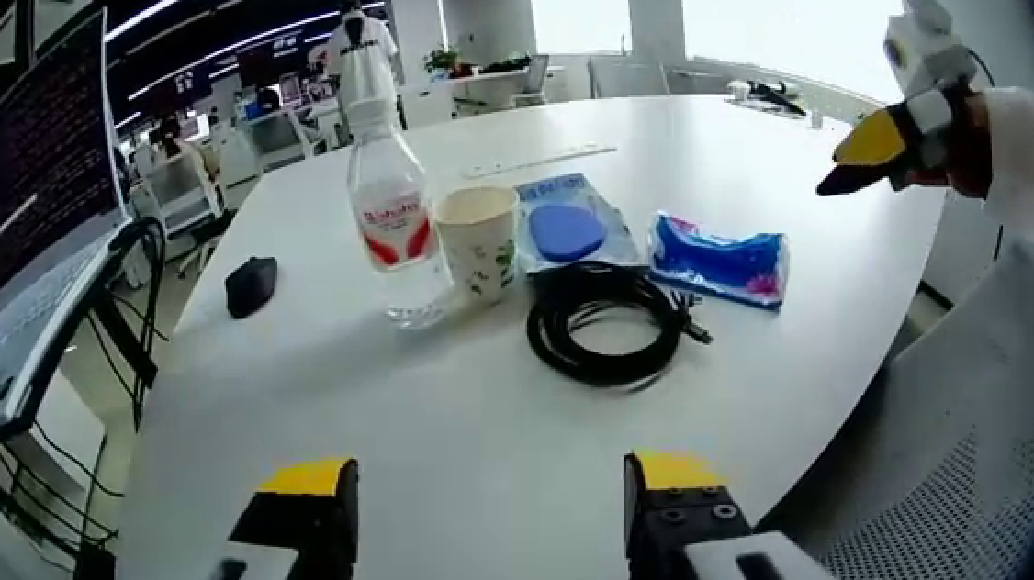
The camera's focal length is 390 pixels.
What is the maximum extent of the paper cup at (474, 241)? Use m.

0.095m.

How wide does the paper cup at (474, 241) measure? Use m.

0.056m.

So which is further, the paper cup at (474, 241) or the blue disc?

The blue disc.

